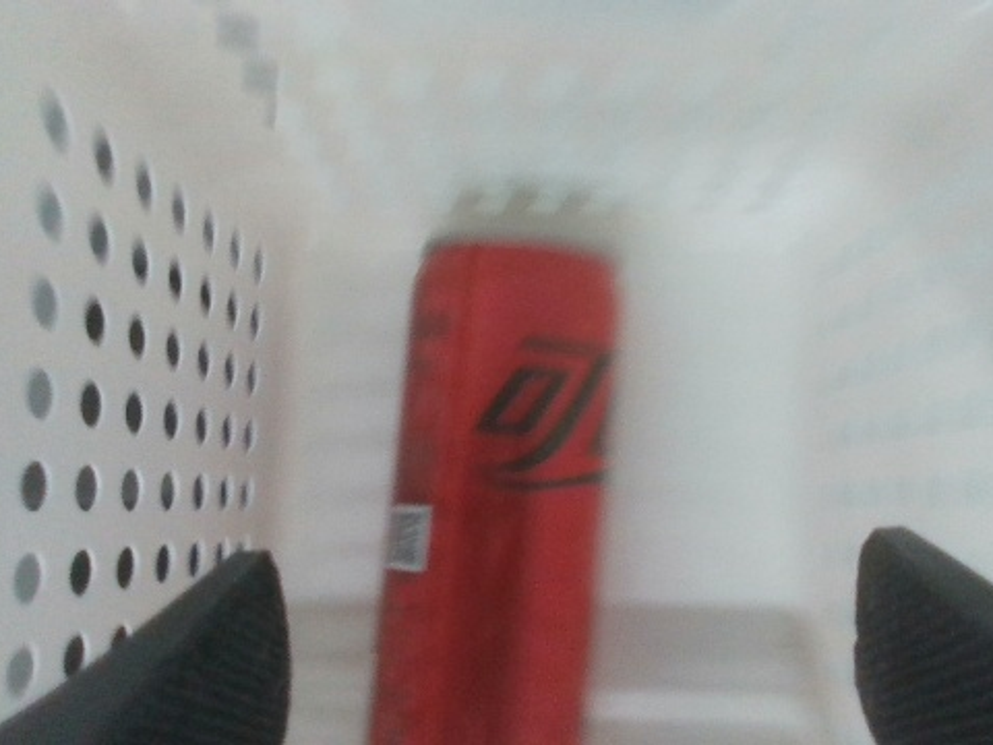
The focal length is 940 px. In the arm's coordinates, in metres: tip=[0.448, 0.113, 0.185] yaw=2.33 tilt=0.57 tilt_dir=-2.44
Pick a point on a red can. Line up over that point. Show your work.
Red can: pixel (505, 508)
Spot straight below the gripper: (556, 591)
Offset right in the image: about -0.013 m
Offset up in the image: about 0.020 m
Image right, in the arm's axes = (cos(yaw), sin(yaw)) = (cos(2.33), sin(2.33)) = (-0.688, 0.725)
Image up, in the arm's axes = (-sin(yaw), cos(yaw)) = (-0.725, -0.688)
Move = offset right * image right + offset up * image up = -0.013 * (-0.688, 0.725) + 0.020 * (-0.725, -0.688) = (-0.006, -0.023) m
Target = tip + move = (0.448, 0.113) + (-0.006, -0.023) = (0.442, 0.090) m
Length of the move = sqrt((-0.006)^2 + (-0.023)^2) = 0.024 m
Lined up before moving (within 0.02 m)? 0.024 >= 0.02, so no
